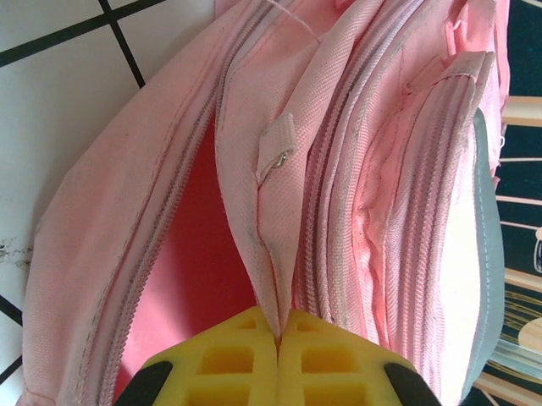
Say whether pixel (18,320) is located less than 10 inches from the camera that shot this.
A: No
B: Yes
B

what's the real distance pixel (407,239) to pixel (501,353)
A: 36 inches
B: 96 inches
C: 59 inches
A

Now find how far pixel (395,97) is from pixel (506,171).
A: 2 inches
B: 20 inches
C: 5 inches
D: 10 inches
B

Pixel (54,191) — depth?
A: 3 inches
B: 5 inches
B

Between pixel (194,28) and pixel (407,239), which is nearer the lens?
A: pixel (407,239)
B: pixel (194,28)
A

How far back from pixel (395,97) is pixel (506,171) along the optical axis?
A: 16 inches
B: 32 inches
A

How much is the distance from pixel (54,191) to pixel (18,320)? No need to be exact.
2 inches

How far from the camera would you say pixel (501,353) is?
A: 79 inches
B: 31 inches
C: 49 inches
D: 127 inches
B

